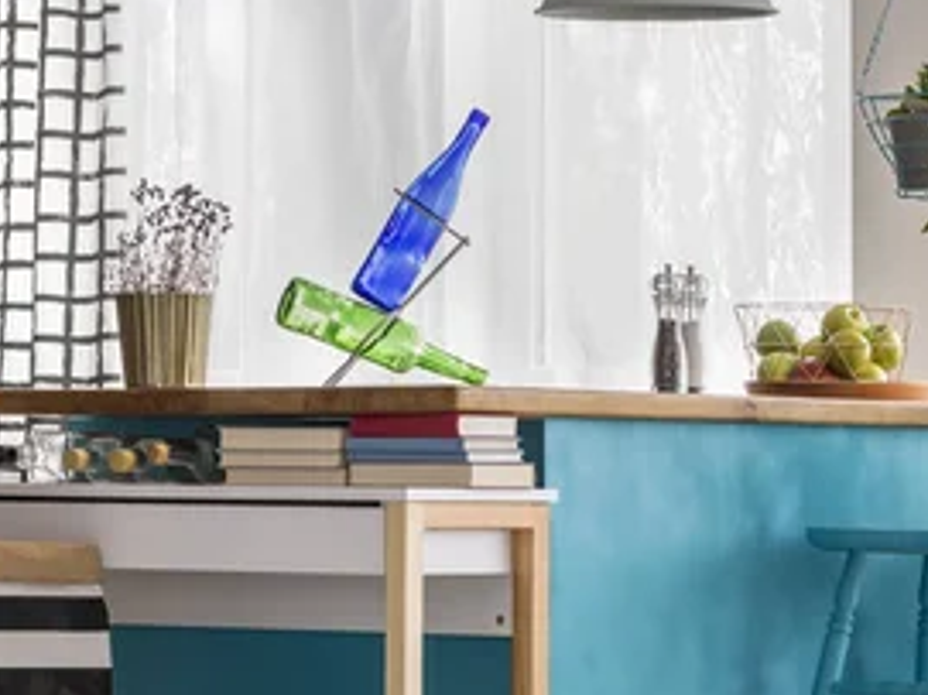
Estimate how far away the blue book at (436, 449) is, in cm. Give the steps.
Edges: (345, 450), (523, 450)
True size: about 23.1 cm
Apparent size = 523 - 345 = 178 px
Focal length: about 4950 px
Distance from the camera = focal length * true size / apparent size = 4950 * 23.1 / 178 = 642.4 cm
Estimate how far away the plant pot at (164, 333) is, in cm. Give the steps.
Edges: (117, 332), (210, 332)
True size: about 13.9 cm
Apparent size = 210 - 117 = 93 px
Distance from the camera = focal length * true size / apparent size = 4950 * 13.9 / 93 = 739.8 cm
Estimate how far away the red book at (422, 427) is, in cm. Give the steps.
Edges: (348, 425), (516, 425)
True size: about 21.7 cm
Apparent size = 516 - 348 = 168 px
Distance from the camera = focal length * true size / apparent size = 4950 * 21.7 / 168 = 639.4 cm
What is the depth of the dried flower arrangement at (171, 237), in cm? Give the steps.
Edges: (117, 235), (228, 235)
True size: about 16.9 cm
Apparent size = 228 - 117 = 111 px
Distance from the camera = focal length * true size / apparent size = 4950 * 16.9 / 111 = 753.6 cm
